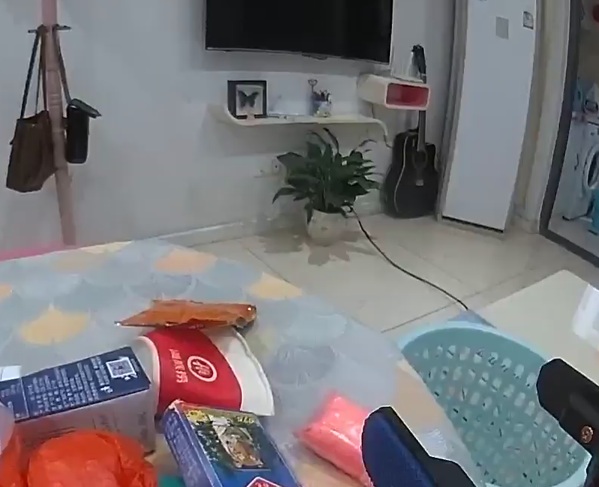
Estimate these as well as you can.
What depth would a depth sensor at the camera report for the spot at [230, 302] (meters)? 0.38
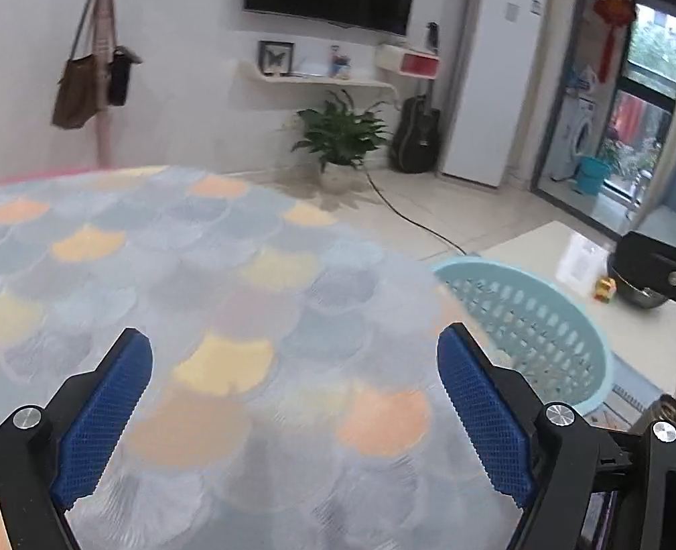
What depth would a depth sensor at the camera report for the spot at [552, 358] (meters)? 0.51
